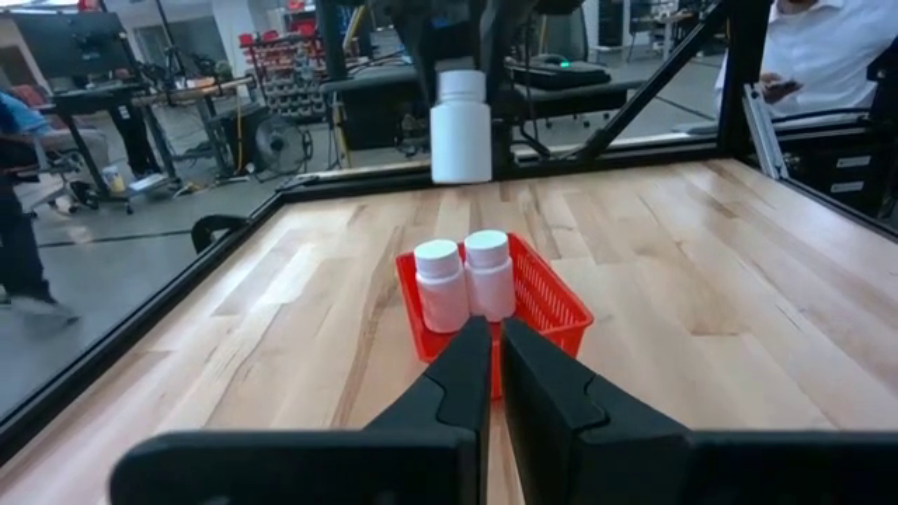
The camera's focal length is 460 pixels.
Q1. Estimate depth: the bottle at (487, 260).
Options: 37 centimetres | 74 centimetres
A1. 37 centimetres

Q2. Checking: how far is the red basket at (553, 310) from my camera right now?
Options: 34 centimetres | 18 centimetres
A2. 34 centimetres

Q3. How long do you think the bottle at (487, 260) is?
Options: 59 centimetres | 15 centimetres | 30 centimetres | 8 centimetres
A3. 8 centimetres

Q4. Let's figure out how wide the bottle at (487, 260) is. A rough figure will do.
A4. 4 centimetres

Q5. How far from the red basket at (553, 310) is the bottle at (487, 260)?
Options: 7 centimetres | 12 centimetres | 20 centimetres
A5. 7 centimetres

